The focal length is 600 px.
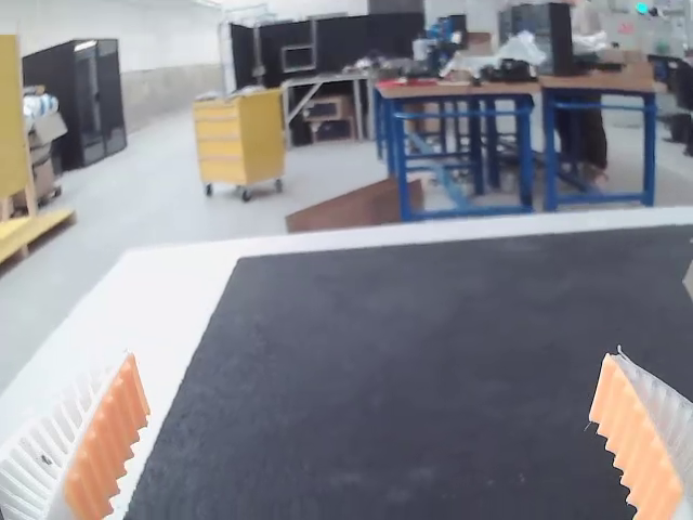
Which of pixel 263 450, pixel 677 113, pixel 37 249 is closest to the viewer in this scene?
pixel 263 450

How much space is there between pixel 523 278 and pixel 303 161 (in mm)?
5415

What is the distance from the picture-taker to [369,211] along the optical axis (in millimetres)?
3155

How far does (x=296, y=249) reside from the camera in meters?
1.006

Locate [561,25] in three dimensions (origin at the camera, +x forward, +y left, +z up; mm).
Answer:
(2892, -1036, 1352)

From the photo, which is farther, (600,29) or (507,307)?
(600,29)

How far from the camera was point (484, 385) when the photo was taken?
56.3 cm

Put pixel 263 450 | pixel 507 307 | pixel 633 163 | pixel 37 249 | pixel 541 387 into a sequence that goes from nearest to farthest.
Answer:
1. pixel 263 450
2. pixel 541 387
3. pixel 507 307
4. pixel 37 249
5. pixel 633 163

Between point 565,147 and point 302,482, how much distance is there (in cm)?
419.6

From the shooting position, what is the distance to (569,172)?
13.394ft

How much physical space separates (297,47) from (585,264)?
623.2 centimetres

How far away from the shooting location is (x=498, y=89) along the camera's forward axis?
9.509ft

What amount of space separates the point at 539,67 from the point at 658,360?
288.4 centimetres

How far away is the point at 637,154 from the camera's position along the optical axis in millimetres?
5213

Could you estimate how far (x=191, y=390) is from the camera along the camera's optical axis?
584mm

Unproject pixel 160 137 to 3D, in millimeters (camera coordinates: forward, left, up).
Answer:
(7776, 3000, 1883)

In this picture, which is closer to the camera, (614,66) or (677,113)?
(614,66)

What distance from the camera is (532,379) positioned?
562 millimetres

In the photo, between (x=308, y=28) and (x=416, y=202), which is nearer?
(x=416, y=202)

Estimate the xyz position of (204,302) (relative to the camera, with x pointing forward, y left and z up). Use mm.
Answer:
(811, 238, -45)

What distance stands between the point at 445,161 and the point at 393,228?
12.139 feet

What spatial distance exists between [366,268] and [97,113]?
22.681ft

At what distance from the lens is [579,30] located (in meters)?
3.449
